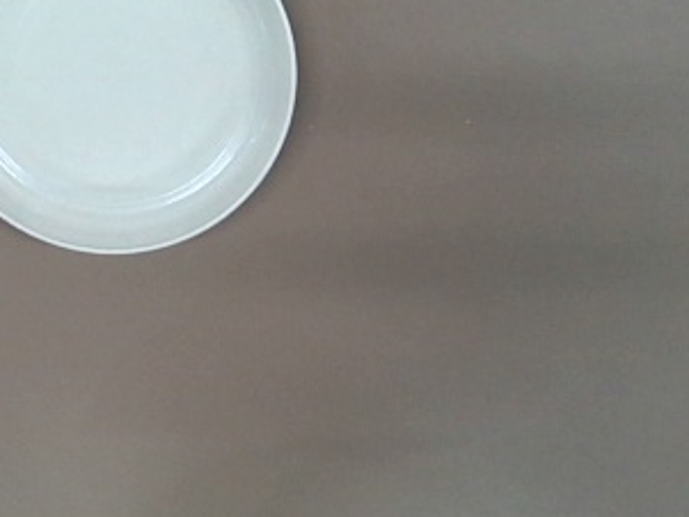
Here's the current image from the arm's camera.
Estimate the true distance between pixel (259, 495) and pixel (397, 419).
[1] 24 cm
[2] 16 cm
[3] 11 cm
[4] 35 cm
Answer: [3]
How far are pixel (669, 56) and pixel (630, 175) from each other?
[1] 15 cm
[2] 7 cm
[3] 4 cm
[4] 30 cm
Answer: [2]
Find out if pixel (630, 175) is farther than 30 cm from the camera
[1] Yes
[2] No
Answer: [1]
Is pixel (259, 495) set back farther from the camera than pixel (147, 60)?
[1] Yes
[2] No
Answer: [1]
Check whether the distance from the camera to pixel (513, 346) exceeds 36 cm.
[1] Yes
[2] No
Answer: [1]
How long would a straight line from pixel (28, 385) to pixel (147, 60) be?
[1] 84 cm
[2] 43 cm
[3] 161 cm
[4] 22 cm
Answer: [4]
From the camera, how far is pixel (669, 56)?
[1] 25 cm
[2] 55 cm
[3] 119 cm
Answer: [2]
